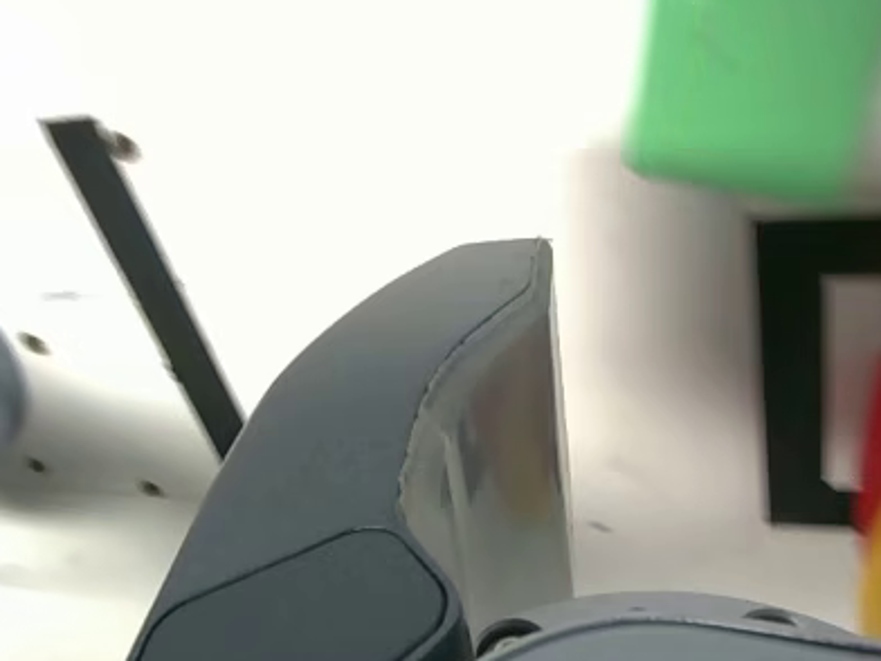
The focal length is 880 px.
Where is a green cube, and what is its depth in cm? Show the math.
Location: (769, 14)
Edges: (648, 36), (880, 75)
Apparent size = sqrt((880 - 648)^2 + (75 - 36)^2) = 235 px
Real size ≈ 4.0 cm
Distance from the camera = focal length * real size / apparent size = 880 * 4.0 / 235 = 15.0 cm
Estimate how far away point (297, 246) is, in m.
0.248
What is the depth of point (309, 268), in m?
0.252
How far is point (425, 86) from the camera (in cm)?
21.0
